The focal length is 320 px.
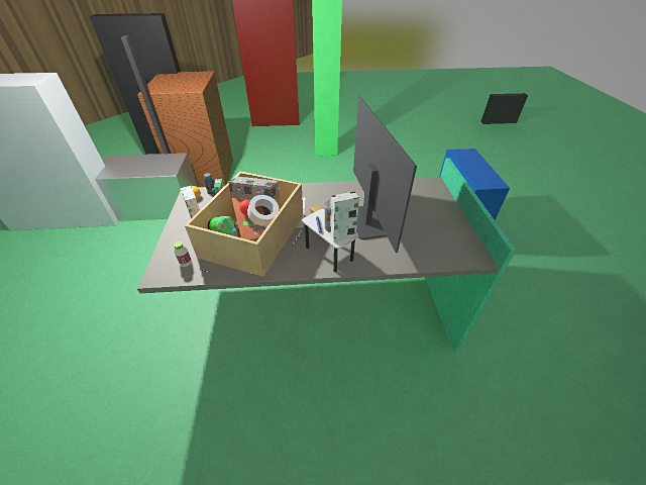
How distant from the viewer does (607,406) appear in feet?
4.875

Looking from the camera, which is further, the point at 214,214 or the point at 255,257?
the point at 214,214

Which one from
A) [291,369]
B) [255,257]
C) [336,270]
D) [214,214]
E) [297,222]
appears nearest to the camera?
[255,257]

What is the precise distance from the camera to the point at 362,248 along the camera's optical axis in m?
1.336

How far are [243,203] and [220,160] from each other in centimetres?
154.2

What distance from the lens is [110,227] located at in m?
2.411

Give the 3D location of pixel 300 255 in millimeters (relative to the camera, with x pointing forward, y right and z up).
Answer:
(1307, -92, -51)

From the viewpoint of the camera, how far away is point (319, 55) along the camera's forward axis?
258.7 cm

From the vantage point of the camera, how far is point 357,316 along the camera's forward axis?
1841mm

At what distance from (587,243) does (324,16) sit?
252.4cm

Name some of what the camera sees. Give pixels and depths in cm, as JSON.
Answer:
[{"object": "box", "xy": [343, 216], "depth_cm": 108.4}, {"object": "jar", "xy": [221, 224], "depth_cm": 122.2}, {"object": "bottle", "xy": [182, 254], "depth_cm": 121.9}]

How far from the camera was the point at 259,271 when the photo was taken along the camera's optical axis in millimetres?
1208

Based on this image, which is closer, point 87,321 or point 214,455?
point 214,455

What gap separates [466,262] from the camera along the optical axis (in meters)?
1.277

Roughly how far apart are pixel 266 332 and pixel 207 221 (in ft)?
2.509

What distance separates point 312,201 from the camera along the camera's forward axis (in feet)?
5.159

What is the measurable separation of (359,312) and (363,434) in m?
0.631

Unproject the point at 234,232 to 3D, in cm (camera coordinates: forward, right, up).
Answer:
(131.4, -36.0, 3.9)
